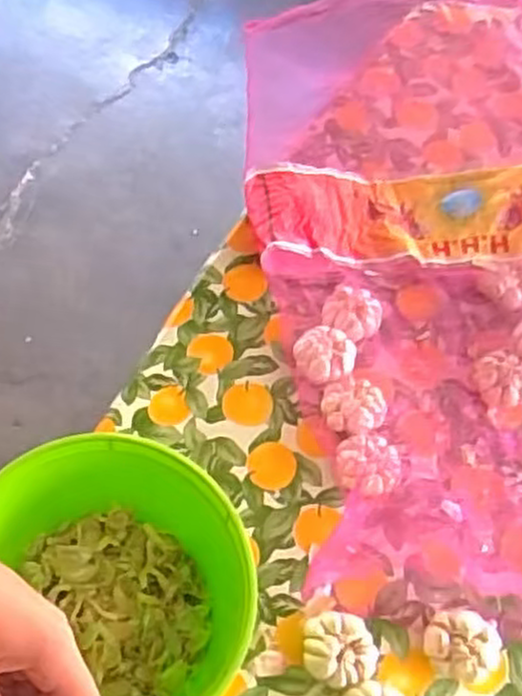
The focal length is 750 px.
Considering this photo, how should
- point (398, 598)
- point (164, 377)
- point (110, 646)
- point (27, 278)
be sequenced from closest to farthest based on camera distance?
point (110, 646) < point (398, 598) < point (164, 377) < point (27, 278)

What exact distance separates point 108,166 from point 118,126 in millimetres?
135

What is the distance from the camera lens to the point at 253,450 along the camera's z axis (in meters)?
0.73

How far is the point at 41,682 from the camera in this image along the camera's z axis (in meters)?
0.37

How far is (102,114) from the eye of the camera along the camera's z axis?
5.880ft

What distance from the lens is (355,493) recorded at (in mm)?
710

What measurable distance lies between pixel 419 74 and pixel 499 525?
559mm

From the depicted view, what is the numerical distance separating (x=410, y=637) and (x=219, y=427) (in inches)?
9.79

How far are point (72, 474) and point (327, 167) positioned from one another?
1.673 ft

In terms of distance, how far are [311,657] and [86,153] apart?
4.557 feet

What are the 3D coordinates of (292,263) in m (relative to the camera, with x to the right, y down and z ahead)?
(0.029, -0.090, 0.818)

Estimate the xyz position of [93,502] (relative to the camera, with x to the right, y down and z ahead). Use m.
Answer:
(-0.143, 0.131, 0.617)

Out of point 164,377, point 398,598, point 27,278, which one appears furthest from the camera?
point 27,278

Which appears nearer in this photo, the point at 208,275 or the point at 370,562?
the point at 370,562

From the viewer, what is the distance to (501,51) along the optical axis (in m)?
1.00

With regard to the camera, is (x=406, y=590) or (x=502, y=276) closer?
(x=406, y=590)

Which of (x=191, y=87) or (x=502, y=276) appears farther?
(x=191, y=87)

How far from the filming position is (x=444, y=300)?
0.83m

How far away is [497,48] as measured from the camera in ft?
3.28

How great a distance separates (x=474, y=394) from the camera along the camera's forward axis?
0.78 meters

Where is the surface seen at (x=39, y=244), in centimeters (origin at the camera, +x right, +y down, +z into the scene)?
(-50.1, -23.2, 163.7)

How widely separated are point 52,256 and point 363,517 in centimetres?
115.0

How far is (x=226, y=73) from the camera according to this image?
1.93 metres
